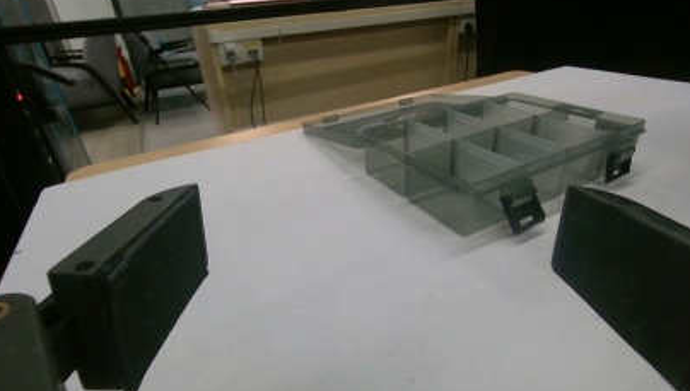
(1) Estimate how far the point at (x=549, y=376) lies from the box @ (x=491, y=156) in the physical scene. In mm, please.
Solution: approx 156 mm
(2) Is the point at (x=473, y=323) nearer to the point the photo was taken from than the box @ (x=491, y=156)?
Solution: Yes.
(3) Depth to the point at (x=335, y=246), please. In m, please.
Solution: Somewhere near 0.248 m.
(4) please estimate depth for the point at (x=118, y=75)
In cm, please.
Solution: About 281.0 cm from the camera.
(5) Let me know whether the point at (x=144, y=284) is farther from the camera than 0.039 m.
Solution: Yes.
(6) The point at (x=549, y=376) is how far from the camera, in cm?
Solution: I'd say 15.9 cm.
